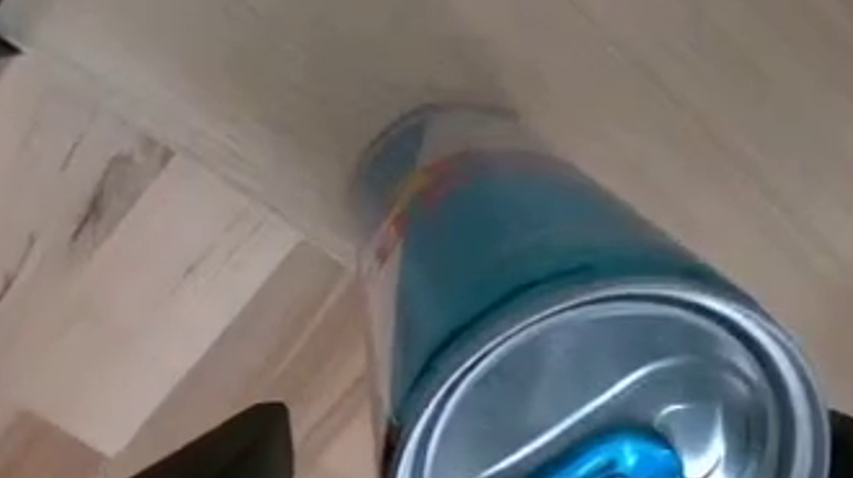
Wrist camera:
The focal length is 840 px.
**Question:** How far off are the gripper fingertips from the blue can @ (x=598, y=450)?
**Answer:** 0.015 m.

